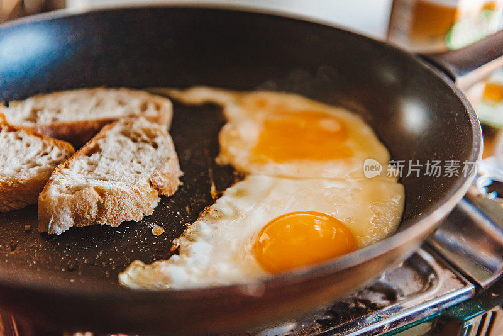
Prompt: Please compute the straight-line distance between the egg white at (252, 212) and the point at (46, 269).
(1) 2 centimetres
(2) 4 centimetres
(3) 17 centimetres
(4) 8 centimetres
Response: 4

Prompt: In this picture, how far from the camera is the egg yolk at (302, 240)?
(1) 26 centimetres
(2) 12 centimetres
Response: 1

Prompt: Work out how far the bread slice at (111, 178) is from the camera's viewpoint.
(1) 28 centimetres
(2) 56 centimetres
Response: 1

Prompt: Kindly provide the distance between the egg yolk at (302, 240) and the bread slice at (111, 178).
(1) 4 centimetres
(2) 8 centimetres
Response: 2

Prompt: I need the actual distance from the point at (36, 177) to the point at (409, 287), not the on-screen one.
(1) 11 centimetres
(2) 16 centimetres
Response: 2

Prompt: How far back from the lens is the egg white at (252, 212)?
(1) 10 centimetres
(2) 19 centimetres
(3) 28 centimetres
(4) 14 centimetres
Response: 3

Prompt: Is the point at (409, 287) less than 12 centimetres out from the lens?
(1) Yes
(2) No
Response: 2

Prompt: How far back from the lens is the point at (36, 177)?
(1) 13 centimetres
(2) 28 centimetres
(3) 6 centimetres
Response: 2

